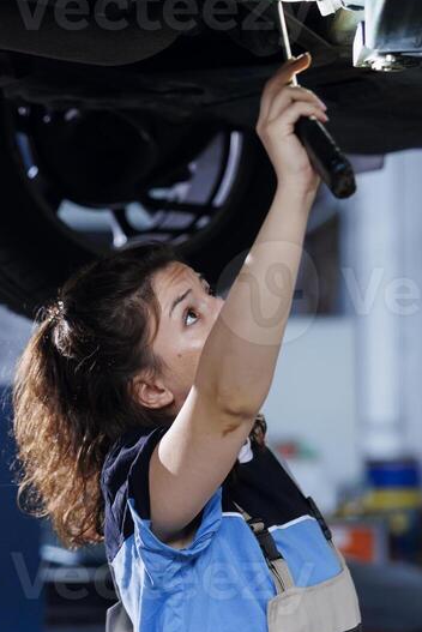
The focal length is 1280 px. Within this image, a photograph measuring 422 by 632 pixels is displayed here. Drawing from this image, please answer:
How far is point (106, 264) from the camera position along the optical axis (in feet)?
5.65

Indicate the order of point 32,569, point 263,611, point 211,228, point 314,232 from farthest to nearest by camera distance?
point 314,232, point 32,569, point 211,228, point 263,611

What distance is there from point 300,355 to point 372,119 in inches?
354

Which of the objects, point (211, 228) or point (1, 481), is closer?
point (211, 228)

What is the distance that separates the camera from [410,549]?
926cm

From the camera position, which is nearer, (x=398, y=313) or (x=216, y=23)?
(x=216, y=23)

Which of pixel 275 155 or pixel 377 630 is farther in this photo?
pixel 377 630

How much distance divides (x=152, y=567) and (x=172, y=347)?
295 millimetres

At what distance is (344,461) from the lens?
11136 millimetres

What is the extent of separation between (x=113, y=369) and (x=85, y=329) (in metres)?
0.07

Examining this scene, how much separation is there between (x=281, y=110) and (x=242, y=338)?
0.26 meters

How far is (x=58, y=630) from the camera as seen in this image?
3.39 meters

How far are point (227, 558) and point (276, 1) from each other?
0.72 metres

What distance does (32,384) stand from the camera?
176 cm

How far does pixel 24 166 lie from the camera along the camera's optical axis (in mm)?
2426

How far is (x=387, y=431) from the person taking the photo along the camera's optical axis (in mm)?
12282

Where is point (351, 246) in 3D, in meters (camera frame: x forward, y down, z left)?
(12.96, -0.70, -1.42)

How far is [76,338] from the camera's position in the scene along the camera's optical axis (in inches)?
66.0

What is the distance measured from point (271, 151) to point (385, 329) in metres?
11.2

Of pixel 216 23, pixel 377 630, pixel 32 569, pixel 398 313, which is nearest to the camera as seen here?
pixel 216 23

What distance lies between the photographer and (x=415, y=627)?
3701 millimetres

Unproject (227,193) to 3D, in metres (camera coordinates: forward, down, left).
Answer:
(2.57, -0.25, -0.03)

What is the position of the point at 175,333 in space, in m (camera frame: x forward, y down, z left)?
(1.63, 0.02, 0.05)
